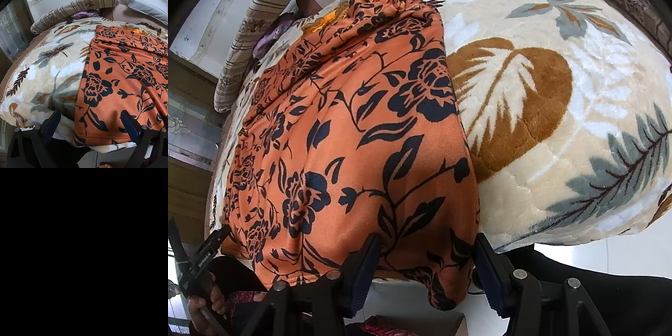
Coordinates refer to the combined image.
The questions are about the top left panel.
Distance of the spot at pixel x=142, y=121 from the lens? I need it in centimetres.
Roughly 10.5 centimetres

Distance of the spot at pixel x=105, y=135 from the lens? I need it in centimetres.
Roughly 11.0 centimetres

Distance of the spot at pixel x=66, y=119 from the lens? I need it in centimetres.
Roughly 12.5 centimetres

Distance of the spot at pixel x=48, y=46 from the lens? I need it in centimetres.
Roughly 32.1 centimetres

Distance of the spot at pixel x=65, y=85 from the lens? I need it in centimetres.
Roughly 16.4 centimetres

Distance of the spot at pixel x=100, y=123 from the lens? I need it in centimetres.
Roughly 11.8 centimetres

